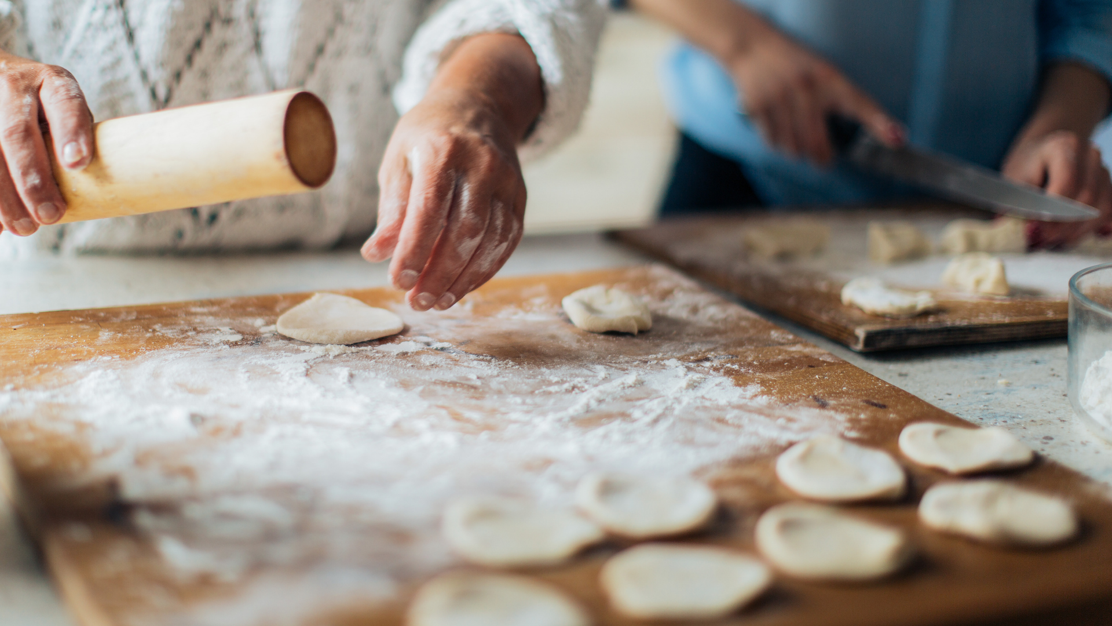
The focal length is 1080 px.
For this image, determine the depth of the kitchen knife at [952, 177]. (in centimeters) approx. 93.1 centimetres
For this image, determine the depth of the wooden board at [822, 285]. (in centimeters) approx. 81.4 centimetres
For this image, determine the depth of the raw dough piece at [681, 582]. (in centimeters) approx. 44.3 centimetres
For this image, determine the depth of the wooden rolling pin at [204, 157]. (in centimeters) approx. 58.5 centimetres
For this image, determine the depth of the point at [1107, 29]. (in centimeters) approx. 101.7 centimetres
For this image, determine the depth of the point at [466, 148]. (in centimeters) approx. 64.4 centimetres
